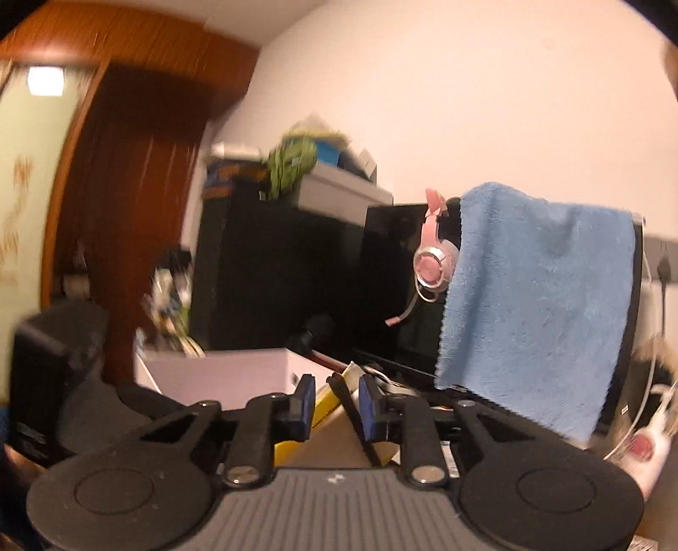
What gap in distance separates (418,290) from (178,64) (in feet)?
6.502

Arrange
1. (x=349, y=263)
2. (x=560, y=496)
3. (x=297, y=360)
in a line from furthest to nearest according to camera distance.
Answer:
(x=349, y=263)
(x=297, y=360)
(x=560, y=496)

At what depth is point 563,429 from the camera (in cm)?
38.0

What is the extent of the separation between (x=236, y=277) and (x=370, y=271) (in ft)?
0.968

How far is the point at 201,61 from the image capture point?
139.3cm

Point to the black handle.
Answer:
(352, 407)

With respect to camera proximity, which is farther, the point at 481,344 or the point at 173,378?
the point at 481,344

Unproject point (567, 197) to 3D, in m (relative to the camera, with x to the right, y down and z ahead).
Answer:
(0.471, -0.226, 0.489)

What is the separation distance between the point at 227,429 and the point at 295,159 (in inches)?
23.65

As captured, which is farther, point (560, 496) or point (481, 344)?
point (481, 344)

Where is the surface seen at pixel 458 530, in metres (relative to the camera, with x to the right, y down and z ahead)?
(0.021, 0.038, 0.041)

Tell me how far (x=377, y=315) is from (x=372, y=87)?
2.646 ft

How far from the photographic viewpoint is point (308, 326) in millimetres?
662

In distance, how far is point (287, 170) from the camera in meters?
0.597

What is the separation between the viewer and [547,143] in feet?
1.657

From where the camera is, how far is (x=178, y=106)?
173.2 centimetres

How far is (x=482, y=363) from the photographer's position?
500mm

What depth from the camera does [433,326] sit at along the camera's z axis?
0.575 m
